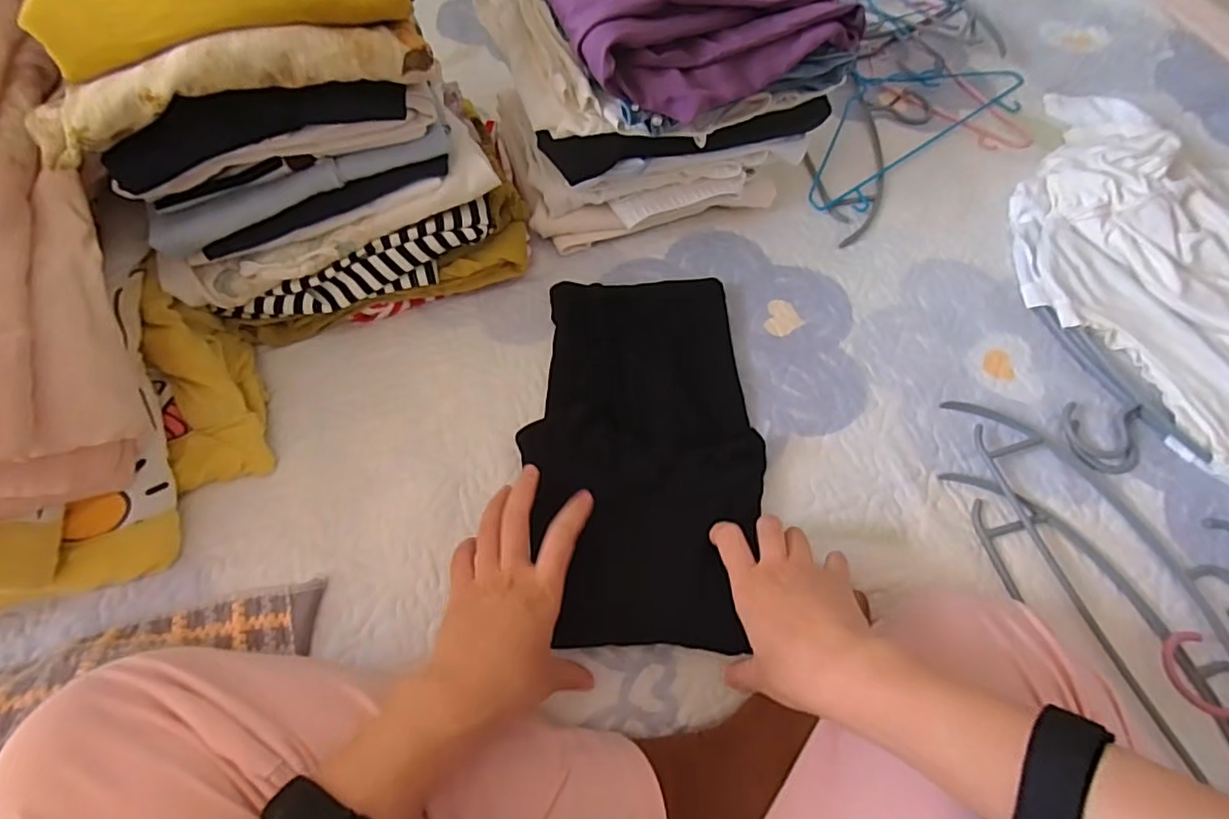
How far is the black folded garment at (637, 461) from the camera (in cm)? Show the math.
Opposite edges: (635, 284), (647, 647)
Actual size ≈ 30.0 cm
Apparent size = √((647 − 635)² + (647 − 284)²) = 363 px
Focal length ≈ 610 px
Distance from the camera = focal length × actual size ÷ apparent size = 610 × 30.0 ÷ 363 = 50.4 cm
